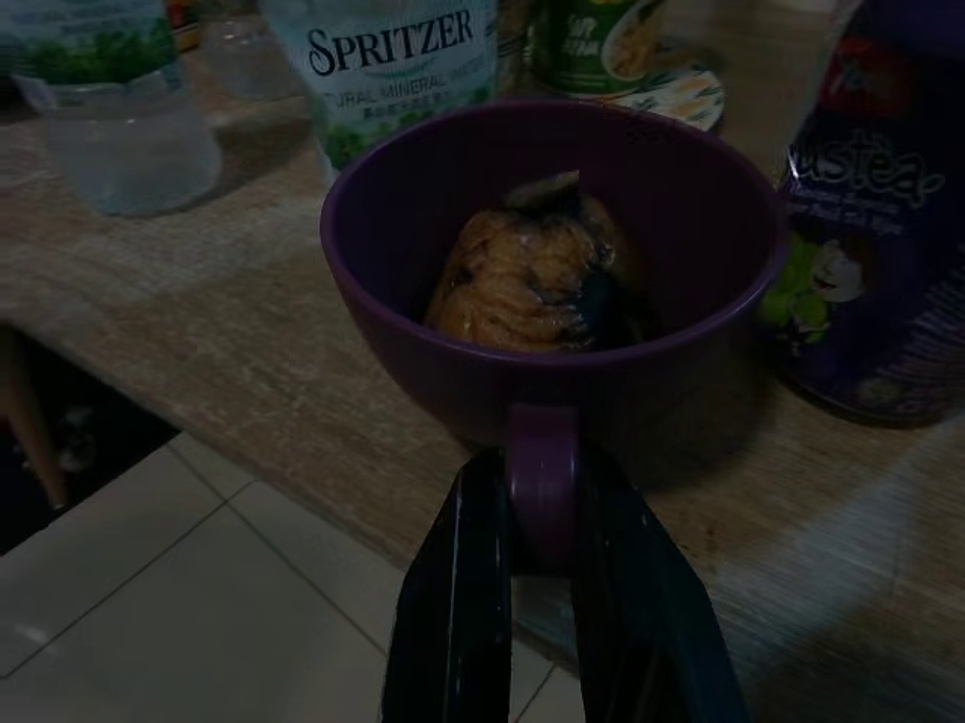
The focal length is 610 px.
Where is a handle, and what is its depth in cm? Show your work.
Pixel: (545, 437)
Endpoints: (536, 564), (545, 406)
Size in pixels = √((545 − 536)² + (564 − 406)²) = 158 px
True size ≈ 2.5 cm
Depth = focal length × true size / size in pixels = 610 × 2.5 / 158 = 9.7 cm
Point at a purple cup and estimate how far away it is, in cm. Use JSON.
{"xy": [487, 399], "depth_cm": 10.6}
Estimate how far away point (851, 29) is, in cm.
13.5
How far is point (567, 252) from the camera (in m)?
0.147
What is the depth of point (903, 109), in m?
0.129
